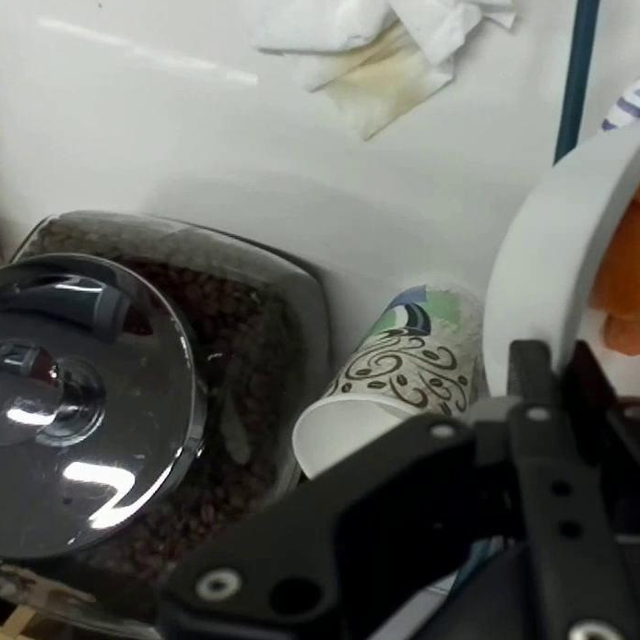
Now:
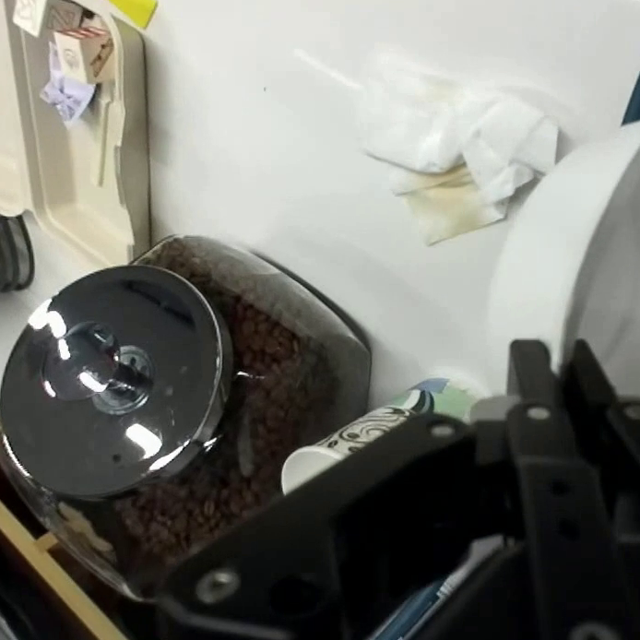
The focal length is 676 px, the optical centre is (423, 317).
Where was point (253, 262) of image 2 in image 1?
[155, 223]
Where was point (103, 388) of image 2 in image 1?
[51, 418]
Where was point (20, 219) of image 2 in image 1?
out of view
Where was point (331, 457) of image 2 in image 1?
[353, 402]
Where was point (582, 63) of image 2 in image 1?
out of view
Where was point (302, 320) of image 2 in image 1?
[248, 268]
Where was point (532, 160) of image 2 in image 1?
out of view
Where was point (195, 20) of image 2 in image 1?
out of view
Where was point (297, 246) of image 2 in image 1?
[198, 192]
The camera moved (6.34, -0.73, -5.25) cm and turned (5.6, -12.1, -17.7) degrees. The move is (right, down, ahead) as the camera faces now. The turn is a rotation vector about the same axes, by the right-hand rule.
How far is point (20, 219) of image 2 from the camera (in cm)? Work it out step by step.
In image 1: out of view, so can't triangulate
Depth by eye ≈ 70.2 cm
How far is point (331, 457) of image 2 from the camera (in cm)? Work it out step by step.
In image 1: (353, 402)
Lens distortion: small
Without the rotation = (353, 402) rotated by (-5.6, 12.1, 17.7) degrees = (461, 465)
Disparity in x = 461 - 331 = 130 px
Pixels from centre = 461 - 423 = 38 px
Depth = (focal length · move right - pixels from centre · move ahead) / disparity = (676 · 6.34 - 38 · (-5.25)) / 130 = (4285.84 - (-199.5)) / 130 = 4485.34 / 130 = 34.5 cm
